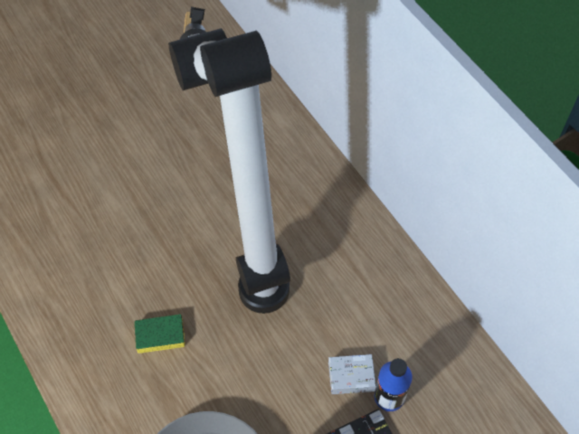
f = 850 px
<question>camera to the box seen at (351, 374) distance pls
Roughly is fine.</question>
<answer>1.6 meters</answer>
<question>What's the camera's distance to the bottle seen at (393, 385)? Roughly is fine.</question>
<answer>1.5 meters</answer>
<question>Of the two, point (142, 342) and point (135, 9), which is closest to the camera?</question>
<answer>point (142, 342)</answer>
